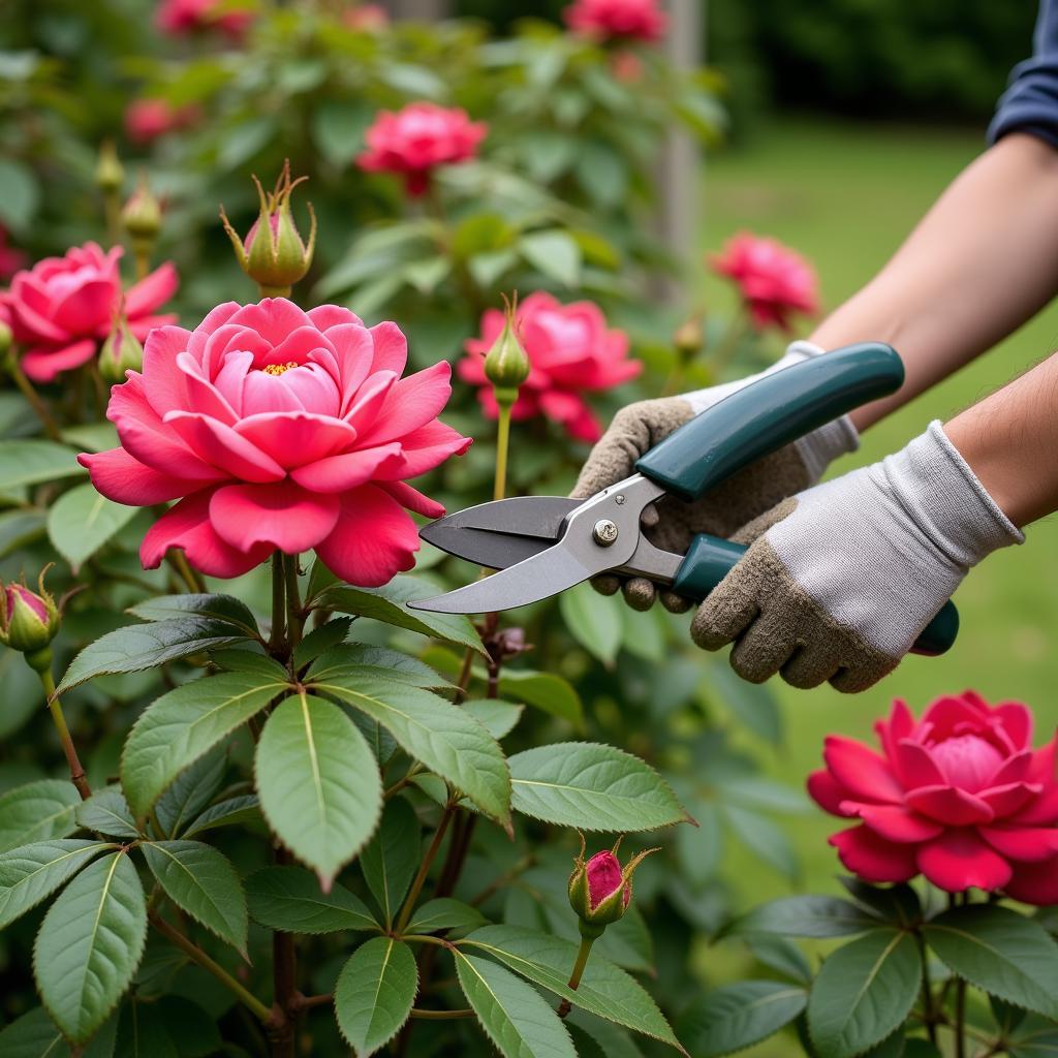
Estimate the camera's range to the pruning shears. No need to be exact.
77 cm
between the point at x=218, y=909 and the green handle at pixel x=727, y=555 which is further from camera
The green handle at pixel x=727, y=555
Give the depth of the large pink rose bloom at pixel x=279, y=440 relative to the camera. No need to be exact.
61 cm
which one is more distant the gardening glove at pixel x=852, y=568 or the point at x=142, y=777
The gardening glove at pixel x=852, y=568
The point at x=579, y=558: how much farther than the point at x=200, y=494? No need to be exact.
11 cm
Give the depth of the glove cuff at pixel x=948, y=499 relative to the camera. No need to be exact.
75 cm
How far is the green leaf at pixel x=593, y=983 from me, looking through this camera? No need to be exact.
67 cm
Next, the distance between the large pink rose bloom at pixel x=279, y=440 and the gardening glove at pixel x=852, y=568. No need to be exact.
26 cm
